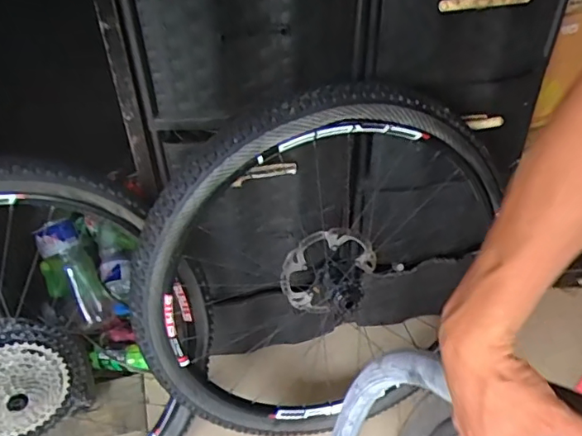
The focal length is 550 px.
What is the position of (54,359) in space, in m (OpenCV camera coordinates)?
(-0.361, 0.216, 0.835)

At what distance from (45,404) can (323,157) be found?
0.576m

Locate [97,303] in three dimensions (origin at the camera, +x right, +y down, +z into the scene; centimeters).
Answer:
(-42.1, 18.7, 119.4)

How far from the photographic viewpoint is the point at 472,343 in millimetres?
394

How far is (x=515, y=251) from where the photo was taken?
390 millimetres

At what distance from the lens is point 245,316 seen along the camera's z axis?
1.117 m

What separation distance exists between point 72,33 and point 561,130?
2.484 ft

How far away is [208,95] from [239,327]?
512 millimetres

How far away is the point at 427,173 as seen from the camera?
0.945 meters

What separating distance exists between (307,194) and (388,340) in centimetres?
46.7

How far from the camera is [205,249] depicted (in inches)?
33.68

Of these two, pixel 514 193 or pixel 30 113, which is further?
pixel 30 113

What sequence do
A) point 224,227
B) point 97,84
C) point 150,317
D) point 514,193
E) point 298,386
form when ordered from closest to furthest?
point 514,193
point 150,317
point 224,227
point 97,84
point 298,386

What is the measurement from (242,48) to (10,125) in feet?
2.122

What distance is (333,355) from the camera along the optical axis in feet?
3.947

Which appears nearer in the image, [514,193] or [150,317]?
[514,193]

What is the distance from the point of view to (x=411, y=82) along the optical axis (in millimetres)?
859

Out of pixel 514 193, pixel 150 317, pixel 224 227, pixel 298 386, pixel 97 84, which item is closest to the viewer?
pixel 514 193

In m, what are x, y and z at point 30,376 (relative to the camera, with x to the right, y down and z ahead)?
(-0.387, 0.235, 0.811)

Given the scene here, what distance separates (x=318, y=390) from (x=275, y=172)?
1.749ft

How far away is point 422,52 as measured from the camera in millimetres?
875

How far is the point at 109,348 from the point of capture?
3.953ft

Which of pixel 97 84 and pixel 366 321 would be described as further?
pixel 366 321
